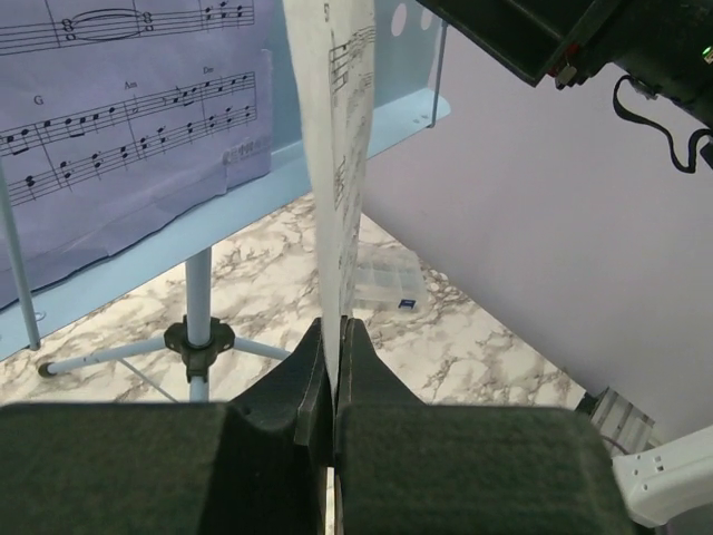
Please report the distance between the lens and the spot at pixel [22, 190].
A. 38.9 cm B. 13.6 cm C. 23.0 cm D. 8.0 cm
B
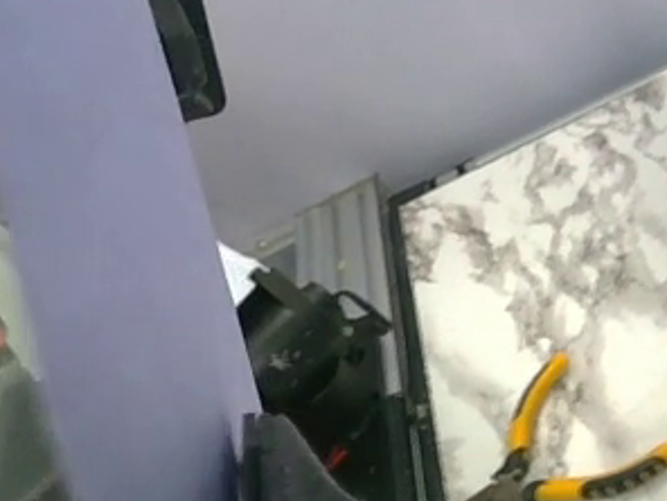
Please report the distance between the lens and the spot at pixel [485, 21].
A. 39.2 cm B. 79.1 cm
B
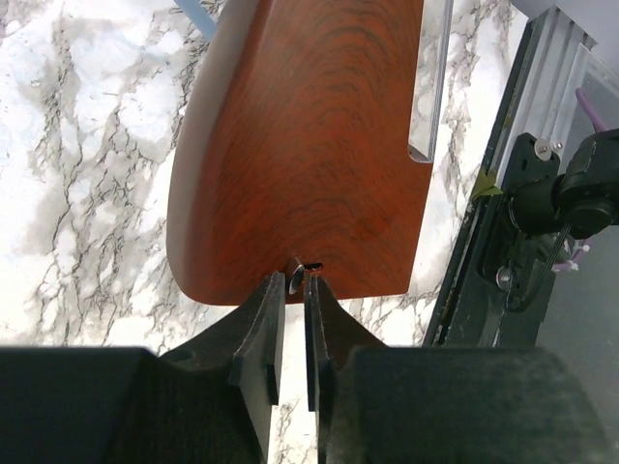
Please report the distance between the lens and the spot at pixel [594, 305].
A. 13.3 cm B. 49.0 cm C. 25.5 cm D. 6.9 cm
B
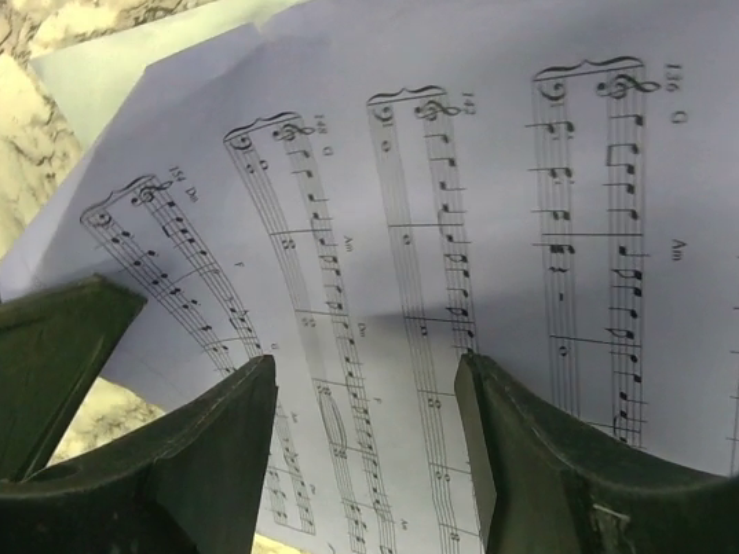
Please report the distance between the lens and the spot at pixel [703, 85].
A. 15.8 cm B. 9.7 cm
B
